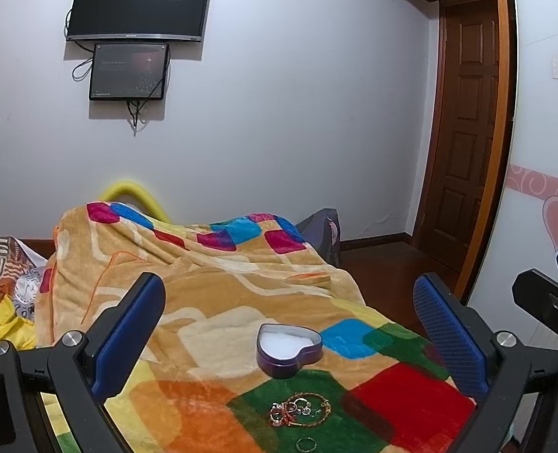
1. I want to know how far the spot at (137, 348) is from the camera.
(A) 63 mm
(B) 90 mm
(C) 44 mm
B
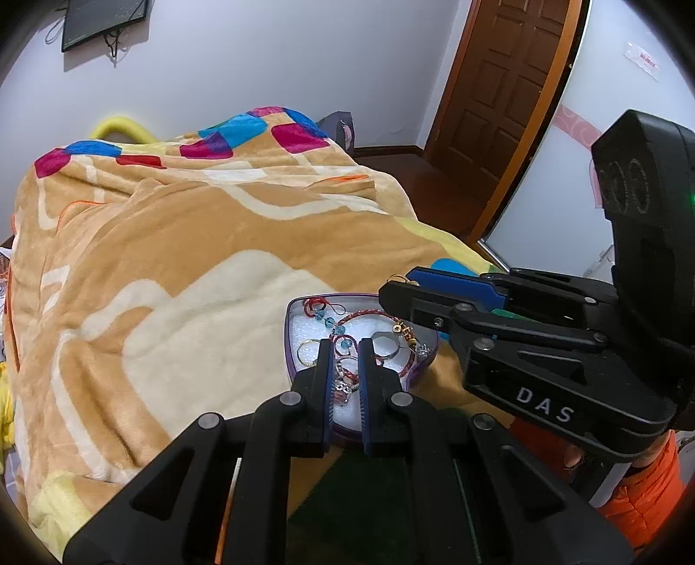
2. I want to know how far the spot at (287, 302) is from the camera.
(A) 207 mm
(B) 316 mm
A
